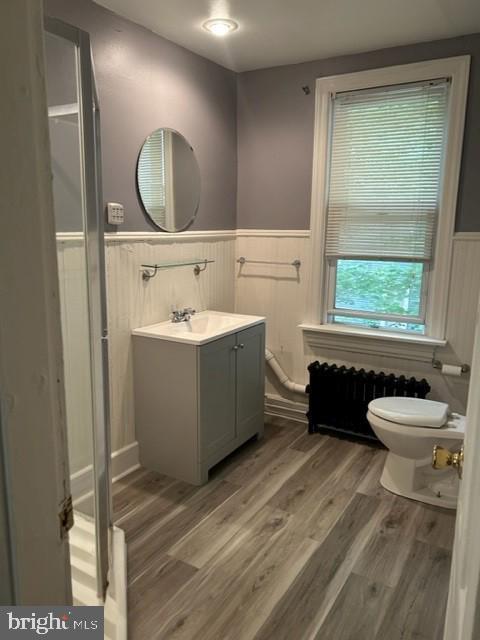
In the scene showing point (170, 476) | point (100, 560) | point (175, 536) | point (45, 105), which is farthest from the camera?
point (170, 476)

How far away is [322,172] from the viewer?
319 centimetres

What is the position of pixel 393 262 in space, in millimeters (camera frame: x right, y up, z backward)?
(999, 374, -3092)

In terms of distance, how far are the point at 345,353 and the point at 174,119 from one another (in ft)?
6.16

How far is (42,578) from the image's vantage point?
621 mm

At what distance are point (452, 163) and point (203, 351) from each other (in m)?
1.81

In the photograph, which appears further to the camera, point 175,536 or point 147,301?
point 147,301

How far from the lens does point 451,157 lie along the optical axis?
2.76m

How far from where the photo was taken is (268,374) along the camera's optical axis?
11.9ft

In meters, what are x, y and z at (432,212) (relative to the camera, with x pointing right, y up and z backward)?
(1.17, 0.66, -2.89)

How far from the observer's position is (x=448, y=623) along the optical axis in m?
0.97

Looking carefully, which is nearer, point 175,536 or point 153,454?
point 175,536

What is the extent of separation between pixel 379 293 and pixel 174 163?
1571 millimetres

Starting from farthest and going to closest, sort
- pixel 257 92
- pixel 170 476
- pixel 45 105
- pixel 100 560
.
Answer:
pixel 257 92, pixel 170 476, pixel 100 560, pixel 45 105

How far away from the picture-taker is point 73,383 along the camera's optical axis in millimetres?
1426

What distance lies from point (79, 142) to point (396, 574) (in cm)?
203

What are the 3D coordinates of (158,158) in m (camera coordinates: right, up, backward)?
(-0.48, 0.94, -2.77)

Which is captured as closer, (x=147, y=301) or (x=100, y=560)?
(x=100, y=560)

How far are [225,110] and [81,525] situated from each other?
2.80 m

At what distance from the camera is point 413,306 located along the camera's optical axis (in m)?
3.08

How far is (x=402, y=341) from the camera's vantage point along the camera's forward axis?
9.89 feet

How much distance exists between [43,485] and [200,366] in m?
1.89

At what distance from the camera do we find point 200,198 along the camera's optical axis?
10.4 feet
